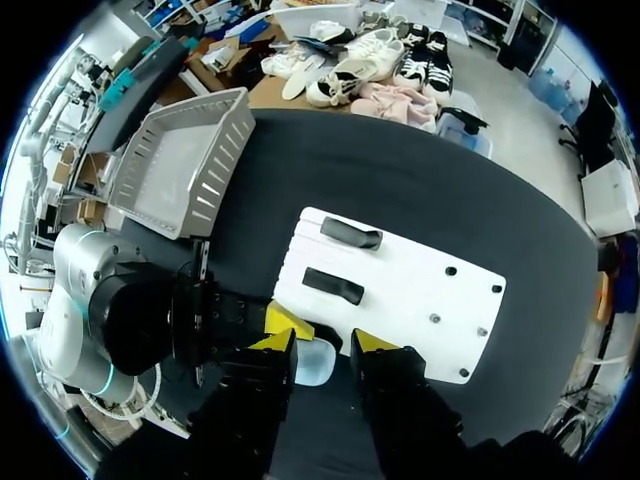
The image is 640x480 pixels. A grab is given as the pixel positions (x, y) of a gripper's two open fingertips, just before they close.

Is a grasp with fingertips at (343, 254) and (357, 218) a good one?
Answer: Yes

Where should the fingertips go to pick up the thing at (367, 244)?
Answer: [[345, 253], [357, 219]]

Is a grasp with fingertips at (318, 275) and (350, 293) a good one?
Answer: No

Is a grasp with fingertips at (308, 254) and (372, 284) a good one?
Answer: No

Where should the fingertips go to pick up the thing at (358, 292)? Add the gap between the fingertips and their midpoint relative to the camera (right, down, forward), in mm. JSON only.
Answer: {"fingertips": [[328, 301], [340, 267]], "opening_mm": 42, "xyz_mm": [11, 38, 241]}

